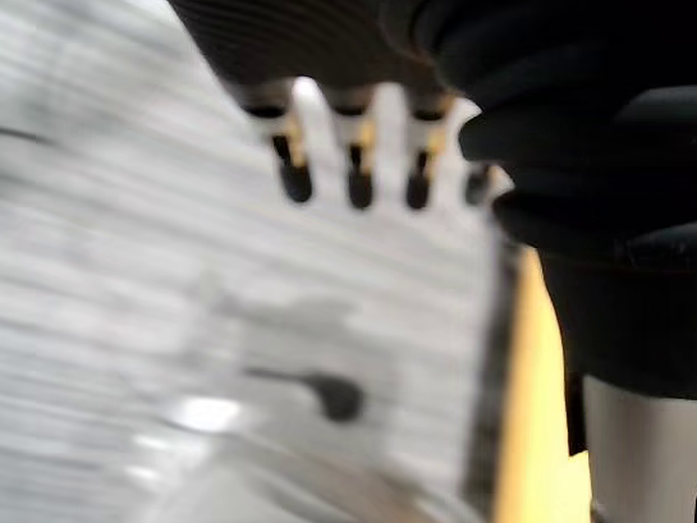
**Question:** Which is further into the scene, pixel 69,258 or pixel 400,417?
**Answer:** pixel 400,417

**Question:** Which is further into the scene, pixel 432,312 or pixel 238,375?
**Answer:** pixel 432,312

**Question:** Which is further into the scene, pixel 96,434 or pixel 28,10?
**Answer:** pixel 28,10

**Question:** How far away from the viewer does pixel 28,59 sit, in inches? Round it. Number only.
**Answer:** 21

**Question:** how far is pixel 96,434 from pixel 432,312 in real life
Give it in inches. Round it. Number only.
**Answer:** 20

